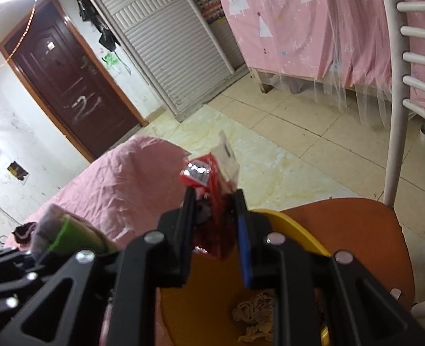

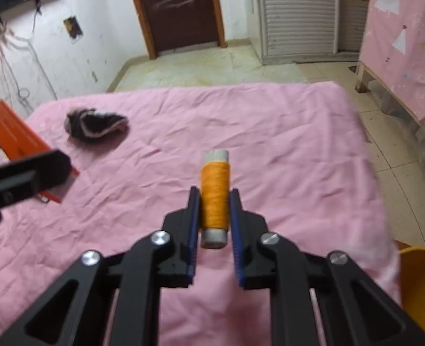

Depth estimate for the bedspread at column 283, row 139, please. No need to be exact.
21 centimetres
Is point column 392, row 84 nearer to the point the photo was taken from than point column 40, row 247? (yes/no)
no
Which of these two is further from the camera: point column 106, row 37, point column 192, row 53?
point column 192, row 53
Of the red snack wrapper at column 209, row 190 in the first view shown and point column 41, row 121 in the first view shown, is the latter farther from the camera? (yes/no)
yes
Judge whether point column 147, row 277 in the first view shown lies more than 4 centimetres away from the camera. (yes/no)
yes
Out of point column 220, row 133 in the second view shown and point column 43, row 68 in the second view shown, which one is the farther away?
point column 43, row 68 in the second view shown
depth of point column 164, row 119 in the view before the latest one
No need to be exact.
246 centimetres
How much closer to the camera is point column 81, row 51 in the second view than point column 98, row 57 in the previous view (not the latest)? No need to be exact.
61 centimetres
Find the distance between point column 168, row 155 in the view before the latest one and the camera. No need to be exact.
45 centimetres
